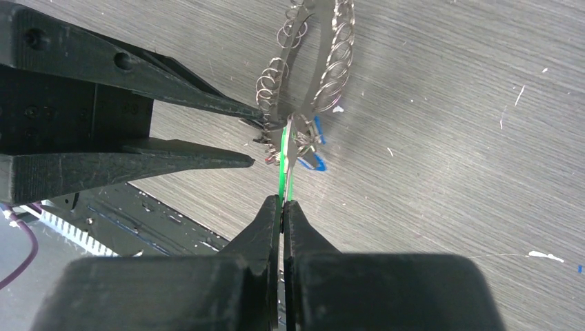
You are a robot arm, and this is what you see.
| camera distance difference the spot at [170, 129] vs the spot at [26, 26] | 24 cm |
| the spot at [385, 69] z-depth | 27 cm |
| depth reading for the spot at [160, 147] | 17 cm |
